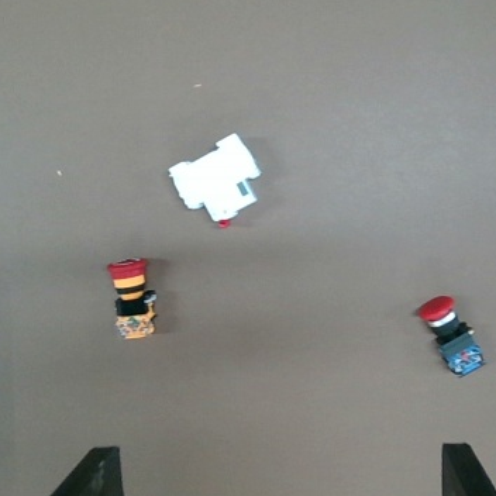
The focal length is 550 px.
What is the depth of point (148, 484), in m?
0.588
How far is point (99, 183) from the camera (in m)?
0.555
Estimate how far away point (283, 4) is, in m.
0.541
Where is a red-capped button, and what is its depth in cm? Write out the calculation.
Position in the image: (437, 306)
Edge pixels: (421, 318), (451, 299)
Size in the image = √((451 - 421)² + (318 - 299)²) = 36 px
Actual size ≈ 3.6 cm
Distance from the camera = focal length · actual size / size in the image = 550 · 3.6 / 36 = 55.0 cm
